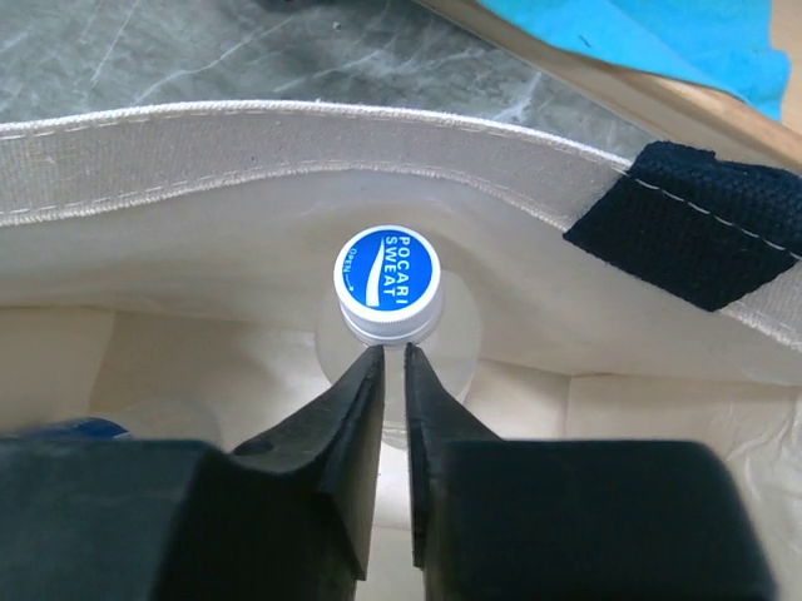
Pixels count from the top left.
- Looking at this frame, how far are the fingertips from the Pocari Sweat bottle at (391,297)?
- Approx. 1.0 in
